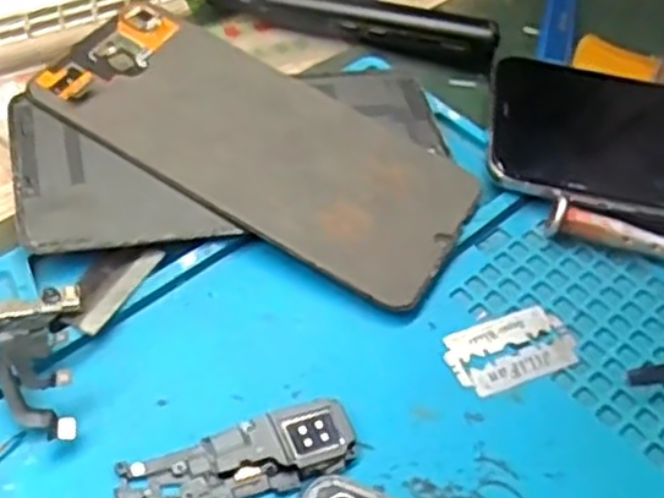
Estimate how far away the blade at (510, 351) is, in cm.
25.5
